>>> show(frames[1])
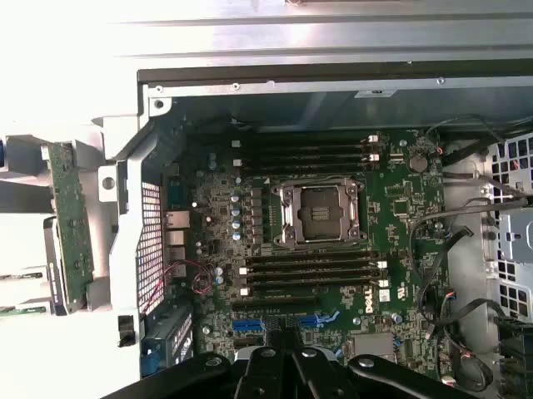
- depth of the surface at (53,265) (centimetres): 29.3
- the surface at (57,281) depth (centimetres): 29.3
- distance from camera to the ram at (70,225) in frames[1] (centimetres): 31.1
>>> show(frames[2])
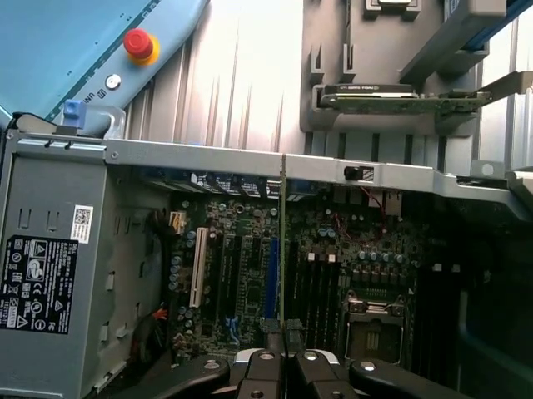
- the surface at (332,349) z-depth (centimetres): 35.5
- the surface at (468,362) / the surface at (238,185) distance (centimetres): 30.0
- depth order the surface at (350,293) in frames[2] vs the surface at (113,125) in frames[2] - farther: surface at (350,293) in frames[2]
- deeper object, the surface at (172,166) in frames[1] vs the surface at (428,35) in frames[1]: surface at (428,35) in frames[1]
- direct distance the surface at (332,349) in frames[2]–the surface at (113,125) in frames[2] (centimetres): 30.9
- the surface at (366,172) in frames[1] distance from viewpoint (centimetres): 36.5
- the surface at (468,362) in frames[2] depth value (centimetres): 33.4
